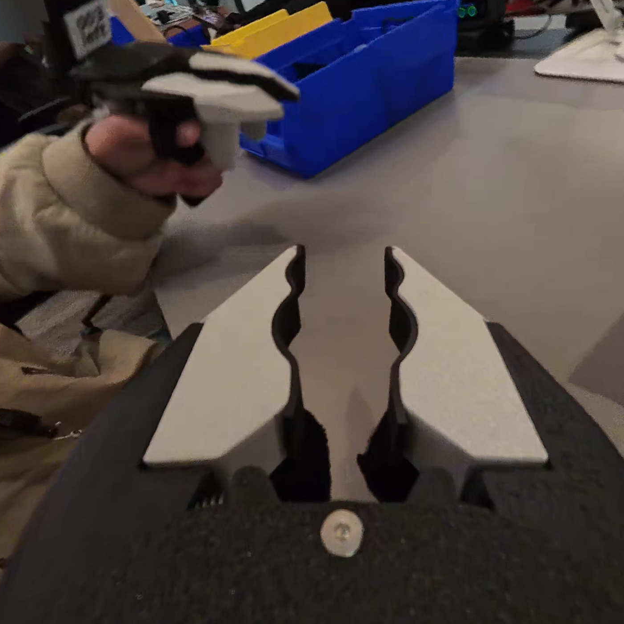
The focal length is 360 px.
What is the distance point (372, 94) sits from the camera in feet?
1.317

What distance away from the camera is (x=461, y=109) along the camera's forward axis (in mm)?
419

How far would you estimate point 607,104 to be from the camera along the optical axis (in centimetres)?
32.3

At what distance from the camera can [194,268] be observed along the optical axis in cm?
37.7

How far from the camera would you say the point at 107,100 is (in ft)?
0.842

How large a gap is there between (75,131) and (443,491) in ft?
1.202

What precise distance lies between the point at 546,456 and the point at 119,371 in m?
0.359

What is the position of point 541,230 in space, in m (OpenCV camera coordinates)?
(0.174, -0.063, 0.250)

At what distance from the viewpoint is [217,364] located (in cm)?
8.5

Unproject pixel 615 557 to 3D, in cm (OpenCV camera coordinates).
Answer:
(4.3, 3.4, 4.9)

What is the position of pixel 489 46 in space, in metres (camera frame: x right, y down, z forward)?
(0.294, -0.441, 0.532)

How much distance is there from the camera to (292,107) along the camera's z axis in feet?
1.177

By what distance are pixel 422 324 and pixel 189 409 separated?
0.188 ft

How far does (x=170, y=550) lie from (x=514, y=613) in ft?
0.144

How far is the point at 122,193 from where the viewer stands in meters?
0.310

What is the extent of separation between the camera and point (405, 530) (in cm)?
5.1
